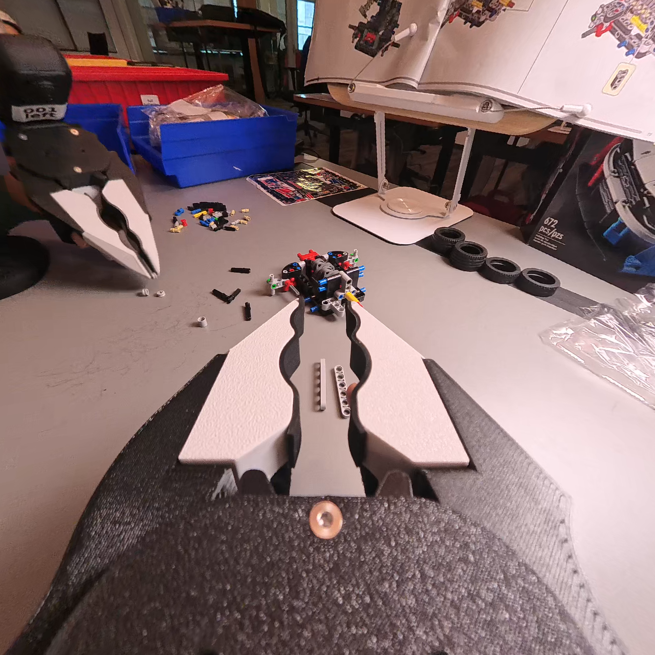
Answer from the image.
Find the difference in distance from the camera, pixel (439, 278) versus pixel (3, 529). Report lengths in millimeters.
194 mm.

Find the difference in distance from the camera, pixel (226, 142) versus pixel (88, 333). Report lengths in millimeters.
265 mm.

Find the difference in distance from the camera, pixel (466, 229) versus pixel (455, 299). Report lengths in millimeters.
136 mm.

How much distance separates the camera from pixel (413, 173)? Report lengths in millimeters.
2381 mm.

What's the distance between pixel (226, 142) and pixel (466, 229)? Report lengths in millimeters.
469 mm.

Now find how far pixel (455, 299) is from pixel (439, 278). Report lengths in millimeters.
42 mm.

